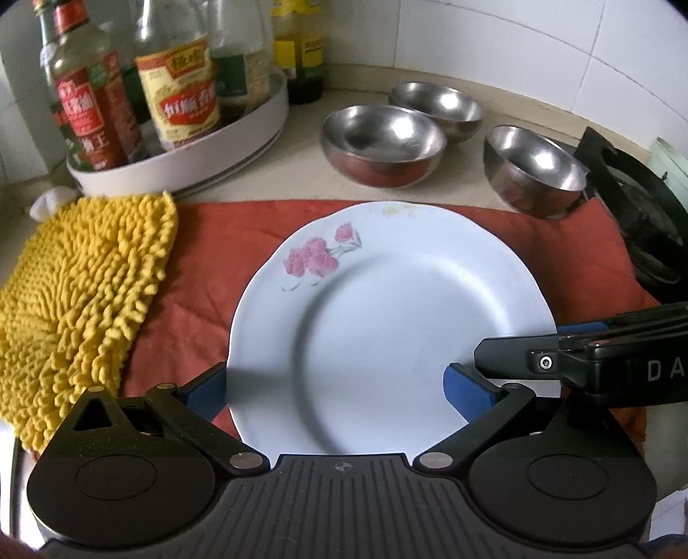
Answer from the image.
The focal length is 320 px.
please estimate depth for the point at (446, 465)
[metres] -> Close to 0.056 metres.
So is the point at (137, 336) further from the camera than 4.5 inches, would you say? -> yes
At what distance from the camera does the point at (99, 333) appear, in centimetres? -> Depth: 18.4 centimetres.
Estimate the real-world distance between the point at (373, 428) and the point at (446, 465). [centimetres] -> It comes to 8.6 centimetres.
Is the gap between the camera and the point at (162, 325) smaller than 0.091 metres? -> no
